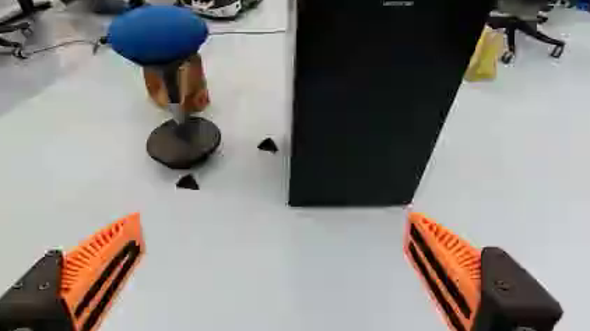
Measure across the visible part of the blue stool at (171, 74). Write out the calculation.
Real span ≈ 59.2 cm
Edges: (146, 5), (203, 160)
Apparent span = √((203 - 146)² + (160 - 5)²) = 165 px
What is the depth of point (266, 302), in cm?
96.2
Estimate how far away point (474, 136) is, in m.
1.54
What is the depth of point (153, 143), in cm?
139.5
